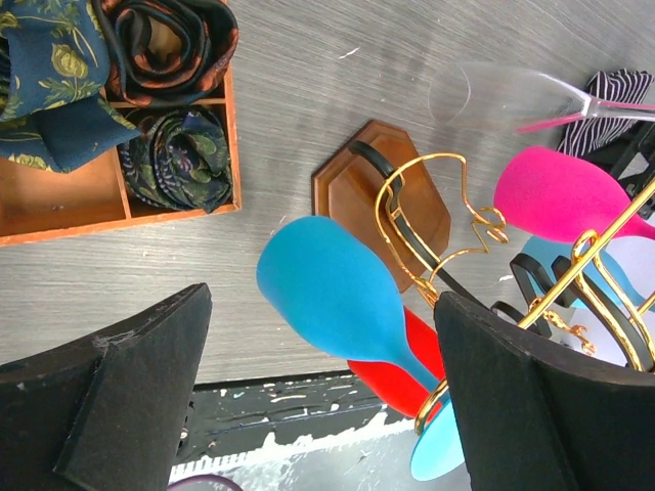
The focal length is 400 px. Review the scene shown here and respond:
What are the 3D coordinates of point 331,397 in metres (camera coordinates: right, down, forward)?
(0.005, 0.209, 0.556)

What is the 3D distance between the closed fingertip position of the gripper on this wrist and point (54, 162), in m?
0.181

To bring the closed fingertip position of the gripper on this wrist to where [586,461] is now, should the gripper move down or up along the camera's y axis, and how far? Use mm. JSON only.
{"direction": "down", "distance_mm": 19}

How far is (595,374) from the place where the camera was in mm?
70

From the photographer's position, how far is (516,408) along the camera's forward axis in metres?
0.087

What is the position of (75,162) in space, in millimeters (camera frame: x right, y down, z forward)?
(-146, -49, 229)

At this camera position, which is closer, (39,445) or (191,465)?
(39,445)

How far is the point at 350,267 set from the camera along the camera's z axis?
0.249 meters

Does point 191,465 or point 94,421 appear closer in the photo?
point 94,421

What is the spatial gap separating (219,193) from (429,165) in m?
0.272

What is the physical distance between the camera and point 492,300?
657mm

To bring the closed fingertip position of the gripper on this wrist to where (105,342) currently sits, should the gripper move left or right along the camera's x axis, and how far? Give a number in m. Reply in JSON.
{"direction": "left", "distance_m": 0.047}

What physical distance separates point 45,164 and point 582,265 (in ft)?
0.953

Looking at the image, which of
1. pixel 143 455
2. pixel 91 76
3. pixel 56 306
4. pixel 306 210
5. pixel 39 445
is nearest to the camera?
pixel 39 445

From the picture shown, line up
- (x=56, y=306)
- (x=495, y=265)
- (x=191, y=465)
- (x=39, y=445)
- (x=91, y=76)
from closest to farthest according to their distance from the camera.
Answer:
(x=39, y=445)
(x=91, y=76)
(x=56, y=306)
(x=191, y=465)
(x=495, y=265)

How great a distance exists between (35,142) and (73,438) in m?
0.219

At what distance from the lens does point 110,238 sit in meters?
0.344

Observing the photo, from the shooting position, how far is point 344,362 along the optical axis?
544mm

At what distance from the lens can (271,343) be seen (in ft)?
1.548

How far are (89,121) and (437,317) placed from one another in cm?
23.6

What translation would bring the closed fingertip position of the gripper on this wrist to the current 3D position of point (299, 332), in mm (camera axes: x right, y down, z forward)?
(-17, 40, 118)

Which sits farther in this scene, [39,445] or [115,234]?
[115,234]

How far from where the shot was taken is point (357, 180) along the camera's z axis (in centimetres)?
42.4

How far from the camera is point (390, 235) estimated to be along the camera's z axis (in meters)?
0.469

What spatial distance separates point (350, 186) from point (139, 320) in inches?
13.27

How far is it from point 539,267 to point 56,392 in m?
0.290

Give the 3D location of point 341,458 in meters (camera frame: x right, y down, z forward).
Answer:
(0.021, 0.329, 0.618)
